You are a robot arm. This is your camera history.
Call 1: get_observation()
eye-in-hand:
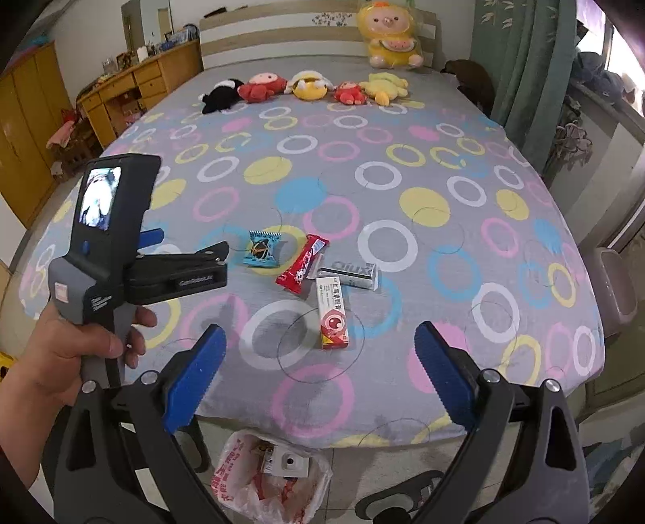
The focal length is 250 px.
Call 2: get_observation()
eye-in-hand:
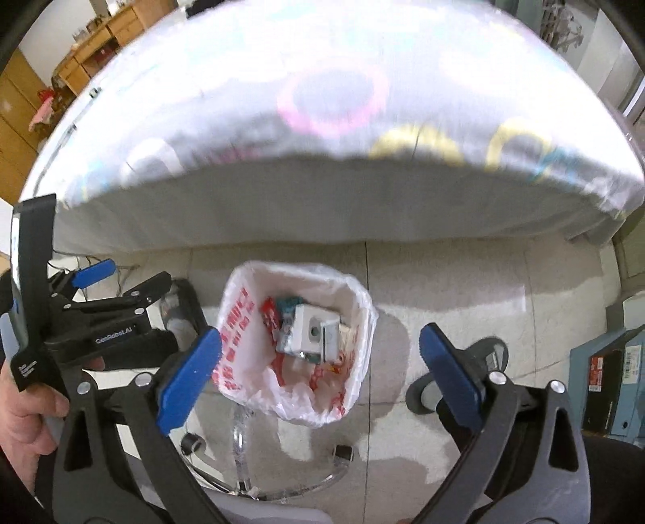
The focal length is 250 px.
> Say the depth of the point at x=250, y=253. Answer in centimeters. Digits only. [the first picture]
38.6
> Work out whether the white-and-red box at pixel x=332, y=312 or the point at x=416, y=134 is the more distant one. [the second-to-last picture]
point at x=416, y=134
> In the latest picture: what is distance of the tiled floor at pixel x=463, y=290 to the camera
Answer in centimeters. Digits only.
55.0
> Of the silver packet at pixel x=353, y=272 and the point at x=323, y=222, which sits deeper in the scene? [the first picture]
point at x=323, y=222
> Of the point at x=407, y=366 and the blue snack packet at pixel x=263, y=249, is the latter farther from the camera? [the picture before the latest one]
yes
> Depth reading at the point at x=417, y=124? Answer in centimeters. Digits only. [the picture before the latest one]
68.4
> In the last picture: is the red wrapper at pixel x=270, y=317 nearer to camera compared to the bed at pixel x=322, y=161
no
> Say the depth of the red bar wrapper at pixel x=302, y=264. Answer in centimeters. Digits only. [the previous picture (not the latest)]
36.2
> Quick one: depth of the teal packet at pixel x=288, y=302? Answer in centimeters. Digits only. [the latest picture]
51.8
